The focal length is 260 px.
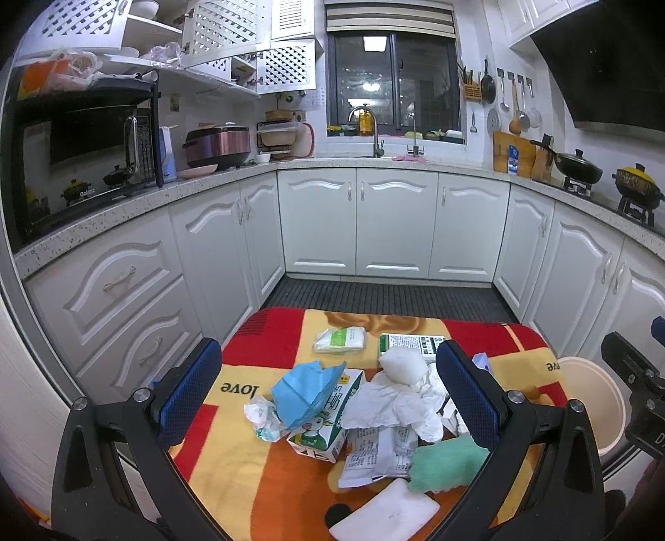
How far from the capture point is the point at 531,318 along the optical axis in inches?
37.70

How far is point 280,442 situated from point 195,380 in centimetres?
23.0

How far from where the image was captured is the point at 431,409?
0.799 feet

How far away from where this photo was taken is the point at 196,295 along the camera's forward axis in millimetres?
763

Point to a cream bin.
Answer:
[590,404]

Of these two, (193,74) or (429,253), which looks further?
(429,253)

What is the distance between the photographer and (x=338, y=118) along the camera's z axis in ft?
5.791

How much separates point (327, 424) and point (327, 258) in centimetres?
138.4

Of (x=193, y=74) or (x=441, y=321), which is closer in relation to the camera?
(x=441, y=321)

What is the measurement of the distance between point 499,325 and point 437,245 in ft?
3.598

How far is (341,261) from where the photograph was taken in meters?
1.585

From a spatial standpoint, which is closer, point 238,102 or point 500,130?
point 500,130

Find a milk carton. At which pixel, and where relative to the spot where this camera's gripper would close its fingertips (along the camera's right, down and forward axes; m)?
[322,433], offset (-0.006, 0.128, 0.091)

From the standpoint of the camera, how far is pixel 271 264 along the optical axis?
1442 mm

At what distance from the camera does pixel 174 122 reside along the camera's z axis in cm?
99.6

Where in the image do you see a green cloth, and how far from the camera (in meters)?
(447, 462), 0.169 meters

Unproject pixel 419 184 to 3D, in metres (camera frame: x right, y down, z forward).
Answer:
(0.496, -0.478, 1.288)

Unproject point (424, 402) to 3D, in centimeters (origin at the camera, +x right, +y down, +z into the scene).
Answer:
(10.9, 14.9, 25.2)

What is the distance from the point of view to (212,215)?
82.5cm

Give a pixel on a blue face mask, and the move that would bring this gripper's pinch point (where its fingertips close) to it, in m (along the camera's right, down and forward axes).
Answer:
[306,393], offset (-0.024, 0.095, 0.120)

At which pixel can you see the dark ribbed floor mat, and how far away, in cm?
[387, 296], 148.0 cm

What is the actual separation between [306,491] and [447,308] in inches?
52.56
